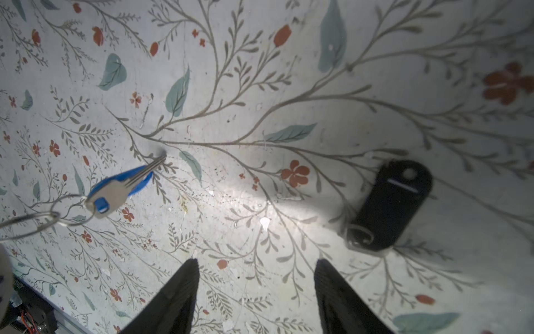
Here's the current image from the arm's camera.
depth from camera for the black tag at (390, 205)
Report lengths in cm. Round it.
Approx. 9 centimetres

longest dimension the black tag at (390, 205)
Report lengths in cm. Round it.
Approx. 5 centimetres

